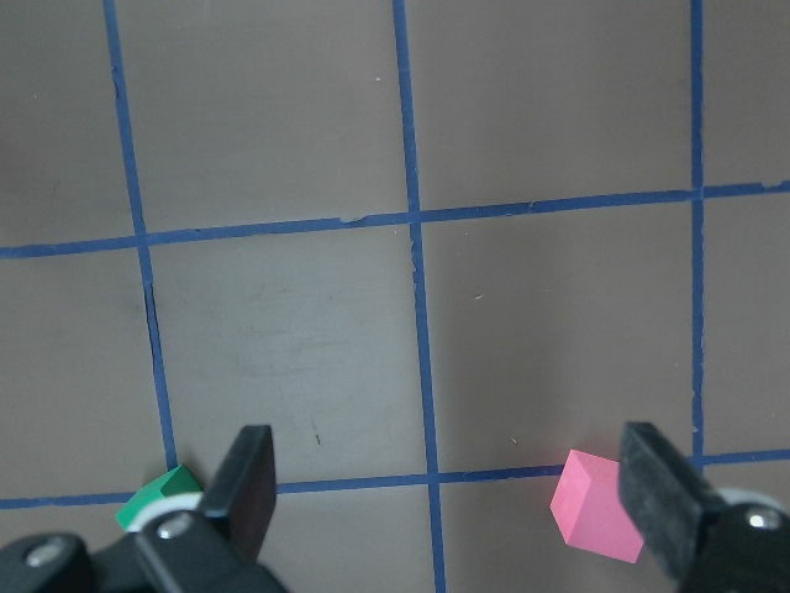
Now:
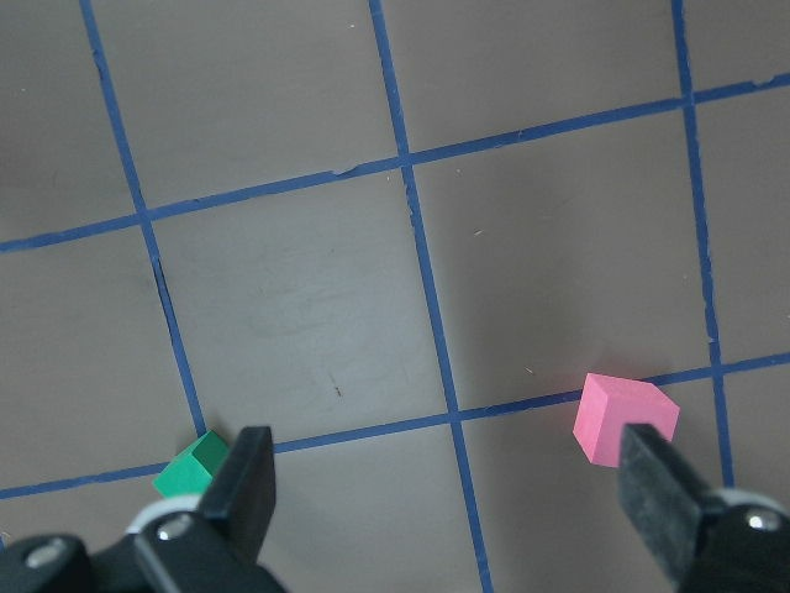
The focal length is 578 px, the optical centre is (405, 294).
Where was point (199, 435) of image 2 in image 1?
[169, 468]
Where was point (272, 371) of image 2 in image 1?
[253, 411]
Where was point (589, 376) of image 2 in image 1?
[572, 453]
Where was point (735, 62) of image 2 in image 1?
[746, 163]
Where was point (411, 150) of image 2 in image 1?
[422, 207]
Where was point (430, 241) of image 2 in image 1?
[429, 300]
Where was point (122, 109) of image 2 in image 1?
[135, 130]
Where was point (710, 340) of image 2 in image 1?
[694, 430]
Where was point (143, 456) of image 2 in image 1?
[108, 483]
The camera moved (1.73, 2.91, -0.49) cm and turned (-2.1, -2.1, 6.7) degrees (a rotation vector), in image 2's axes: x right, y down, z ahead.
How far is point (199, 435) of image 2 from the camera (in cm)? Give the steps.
In image 1: (169, 468)
Lens distortion: small
With the camera's turn undone = (169, 468) rotated by (2.1, 2.1, -6.7) degrees = (216, 467)
Shift in y = 467 − 435 = 32 px
Pixels from centre = 467 − 294 = 173 px
Depth = (focal length × move down − pixels from centre × move ahead) / shift = (578 × 2.91 − 173 × (-0.49)) / 32 = (1681.98 − (-84.77)) / 32 = 1766.75 / 32 = 55.2 cm
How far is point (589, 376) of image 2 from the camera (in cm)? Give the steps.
In image 1: (572, 453)
Lens distortion: small
With the camera's turn undone = (572, 453) rotated by (2.1, 2.1, -6.7) degrees = (610, 410)
Shift in y = 410 − 376 = 34 px
Pixels from centre = 410 − 294 = 116 px
Depth = (focal length × move down − pixels from centre × move ahead) / shift = (578 × 2.91 − 116 × (-0.49)) / 34 = (1681.98 − (-56.84)) / 34 = 1738.82 / 34 = 51.1 cm
